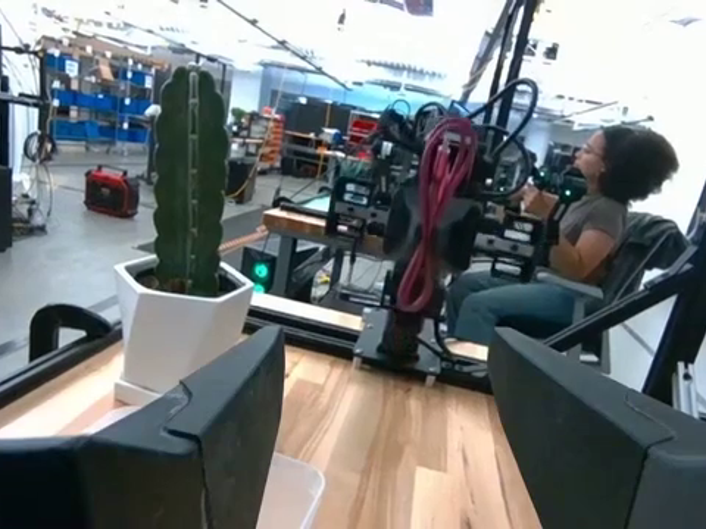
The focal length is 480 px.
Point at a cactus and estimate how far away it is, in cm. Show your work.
Location: (191, 122)
Endpoints: (157, 181), (223, 182)
Span in pixels = √((223 − 157)² + (182 − 181)²) = 66 px
True span ≈ 6.6 cm
Depth = focal length × true span ÷ span in pixels = 480 × 6.6 ÷ 66 = 48.0 cm
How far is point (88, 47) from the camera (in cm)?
475.7
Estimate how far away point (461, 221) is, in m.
0.419
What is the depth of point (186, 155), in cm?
46.9
